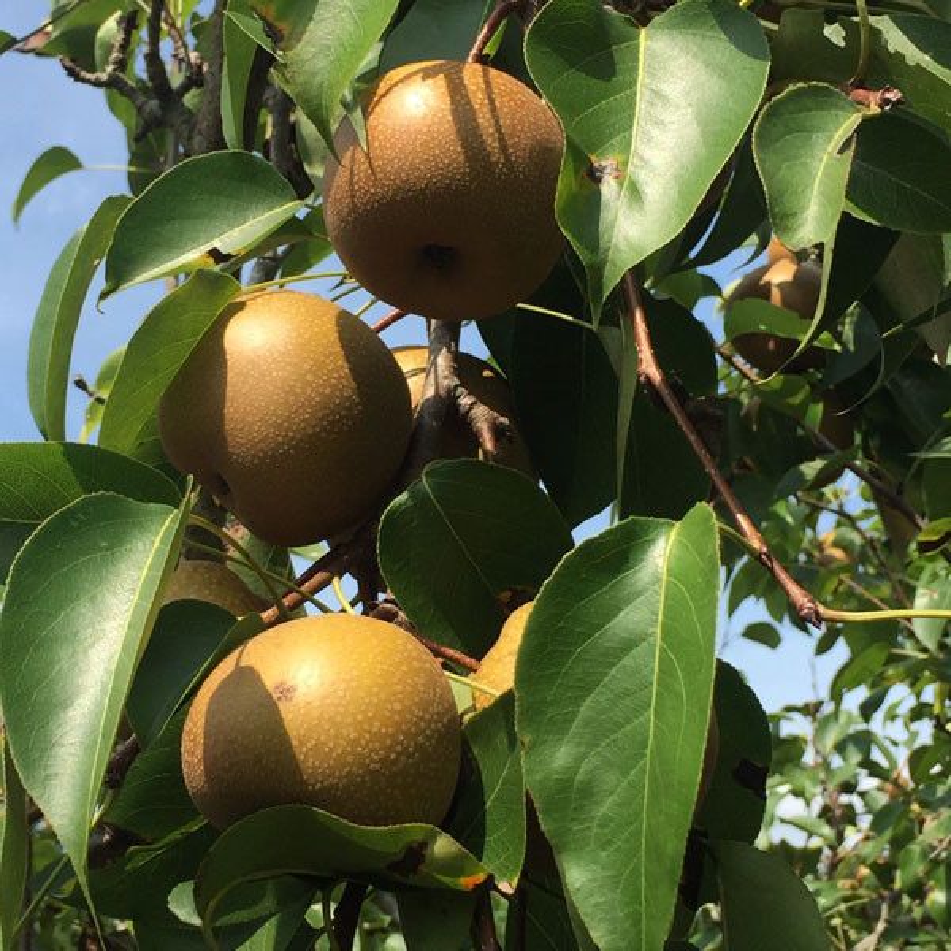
How far from the camera would you say the green leaf located at (328, 853) is? Reply in plain English.
Roughly 24.8 inches from the viewpoint.
How long is the brown russet pear located at (325, 726) in actual size? Reply in plain English.
around 3.2 inches
Need depth of the brown russet pear located at (325, 726) from the camera. Reply in plain English.
The camera is 25.3 inches from the brown russet pear located at (325, 726).
